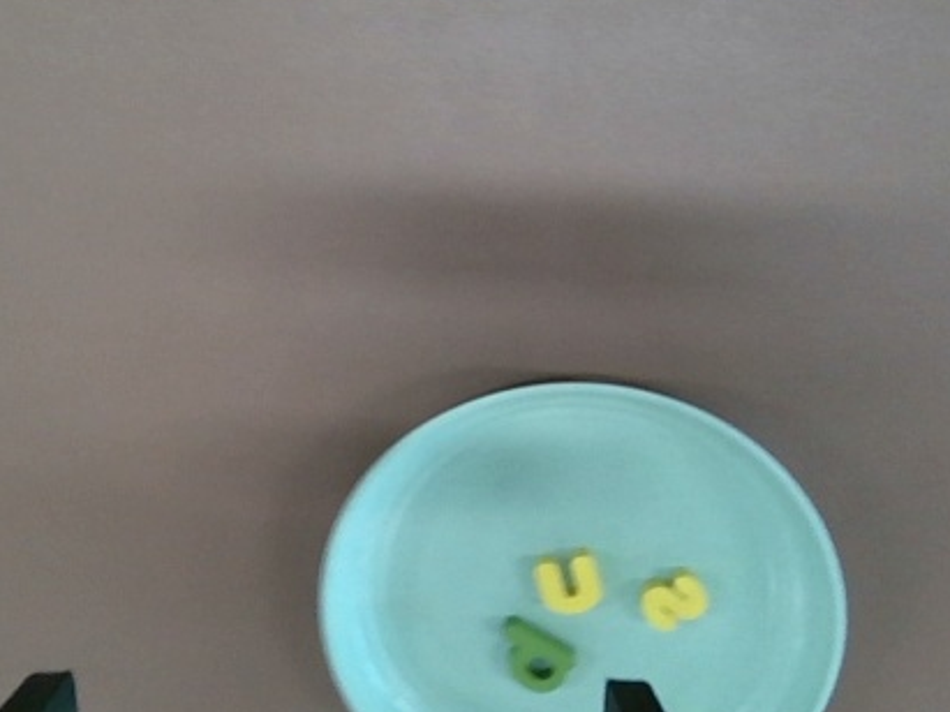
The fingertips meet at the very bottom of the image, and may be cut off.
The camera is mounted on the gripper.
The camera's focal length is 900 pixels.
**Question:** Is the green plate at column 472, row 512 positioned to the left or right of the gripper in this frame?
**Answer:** Right

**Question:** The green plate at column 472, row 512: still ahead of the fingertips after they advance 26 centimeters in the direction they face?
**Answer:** No

